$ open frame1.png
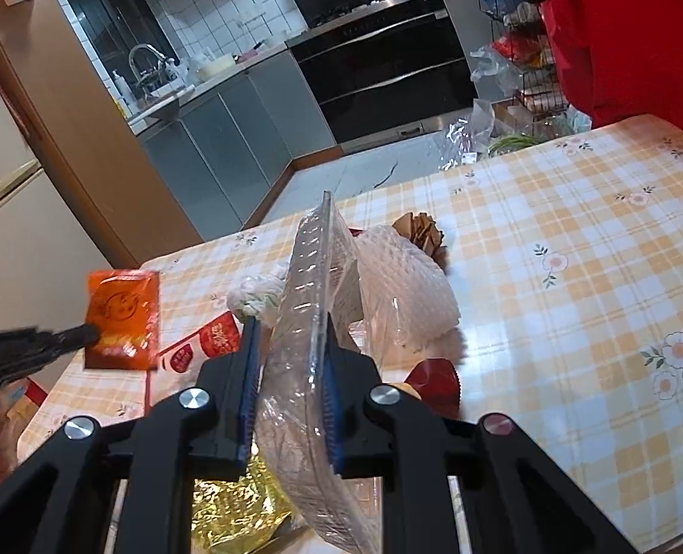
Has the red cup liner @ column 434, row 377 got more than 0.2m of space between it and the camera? yes
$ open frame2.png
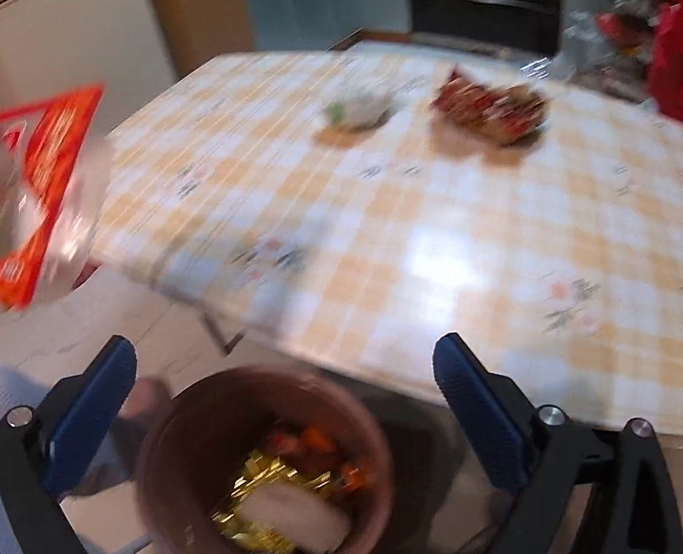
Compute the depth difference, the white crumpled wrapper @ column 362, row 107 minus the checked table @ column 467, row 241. about 0.10m
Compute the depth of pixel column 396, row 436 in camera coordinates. about 0.68m
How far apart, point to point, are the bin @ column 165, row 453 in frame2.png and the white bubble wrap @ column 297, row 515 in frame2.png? about 0.17m
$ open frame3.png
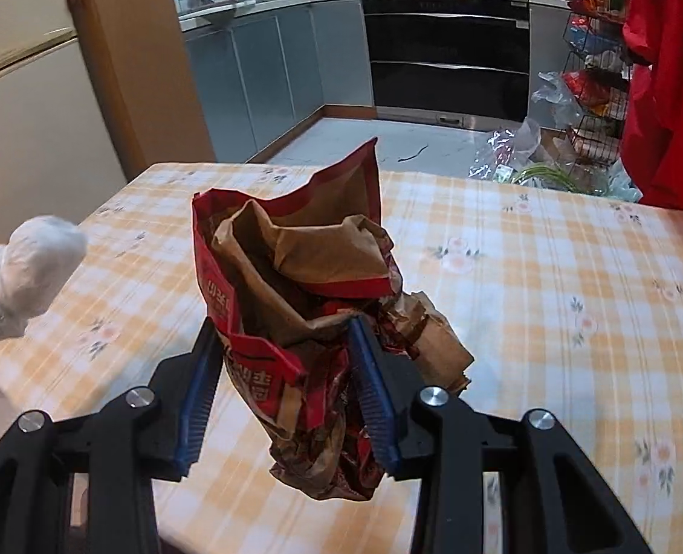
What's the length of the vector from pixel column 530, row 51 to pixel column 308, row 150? about 1.30m
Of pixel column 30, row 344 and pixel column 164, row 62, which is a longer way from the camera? pixel column 164, row 62
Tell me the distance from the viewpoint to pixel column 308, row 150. about 1.84m
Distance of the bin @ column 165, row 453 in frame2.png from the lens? about 0.35m
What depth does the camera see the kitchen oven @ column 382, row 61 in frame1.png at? about 1.75m
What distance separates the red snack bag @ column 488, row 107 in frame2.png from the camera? about 0.39m
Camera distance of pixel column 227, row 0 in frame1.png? about 2.06m
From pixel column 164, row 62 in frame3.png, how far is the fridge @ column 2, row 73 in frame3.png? about 0.54m
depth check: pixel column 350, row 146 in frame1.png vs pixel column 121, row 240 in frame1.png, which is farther pixel column 350, row 146 in frame1.png
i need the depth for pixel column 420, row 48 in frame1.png about 1.66m
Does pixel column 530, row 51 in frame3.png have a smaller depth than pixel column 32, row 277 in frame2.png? no
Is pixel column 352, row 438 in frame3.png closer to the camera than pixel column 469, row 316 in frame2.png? yes
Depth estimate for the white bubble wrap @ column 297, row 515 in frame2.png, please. about 0.37m
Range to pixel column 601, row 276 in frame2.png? about 0.29m
